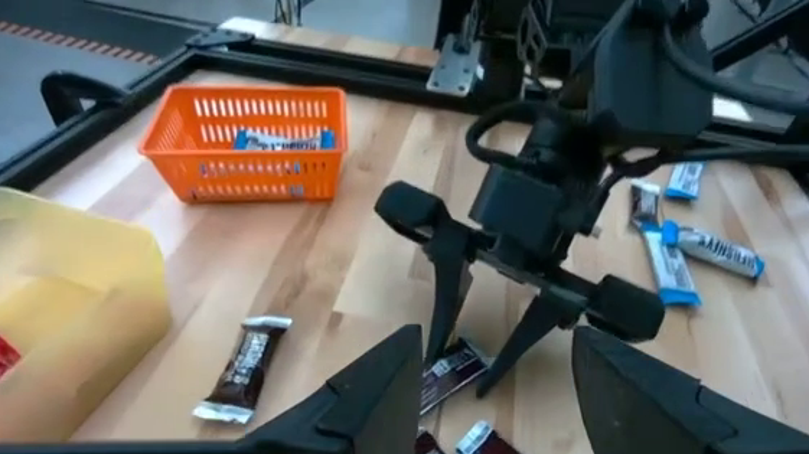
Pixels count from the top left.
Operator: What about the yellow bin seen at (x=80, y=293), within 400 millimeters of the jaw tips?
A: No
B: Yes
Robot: B: Yes
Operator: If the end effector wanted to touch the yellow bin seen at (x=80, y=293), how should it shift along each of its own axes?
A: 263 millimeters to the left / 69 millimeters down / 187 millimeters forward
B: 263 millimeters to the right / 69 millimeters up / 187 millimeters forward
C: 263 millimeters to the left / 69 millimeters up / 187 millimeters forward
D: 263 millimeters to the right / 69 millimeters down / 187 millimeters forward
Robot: A: 263 millimeters to the left / 69 millimeters down / 187 millimeters forward
